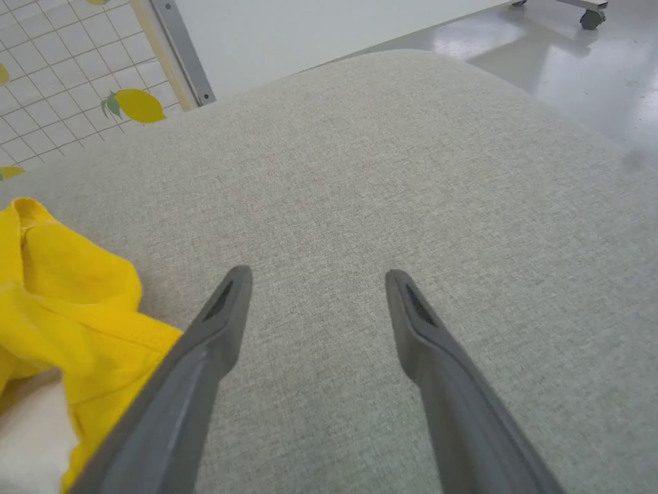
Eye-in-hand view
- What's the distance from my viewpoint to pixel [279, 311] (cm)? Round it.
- 16 cm
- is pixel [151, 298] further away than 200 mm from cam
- No
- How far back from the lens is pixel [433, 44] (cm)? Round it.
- 112 cm
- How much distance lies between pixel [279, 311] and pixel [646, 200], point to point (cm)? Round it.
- 19 cm
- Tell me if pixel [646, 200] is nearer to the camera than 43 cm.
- Yes
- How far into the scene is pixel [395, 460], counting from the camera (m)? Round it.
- 0.12 m
